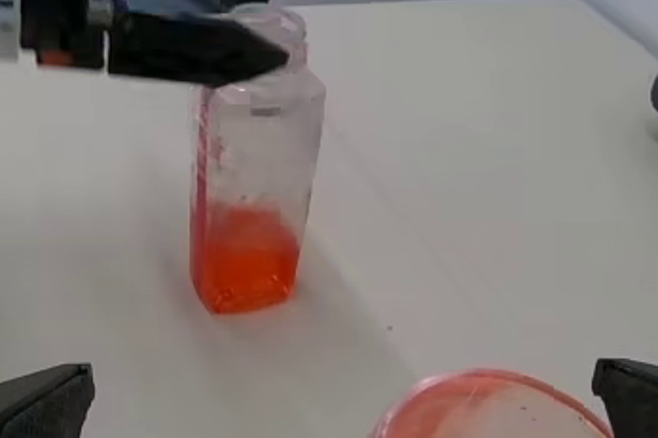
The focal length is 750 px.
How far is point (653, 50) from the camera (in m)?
0.752
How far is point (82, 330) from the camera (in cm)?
39.1
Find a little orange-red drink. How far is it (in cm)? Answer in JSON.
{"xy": [245, 264], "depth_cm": 38.7}
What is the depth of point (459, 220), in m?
0.501
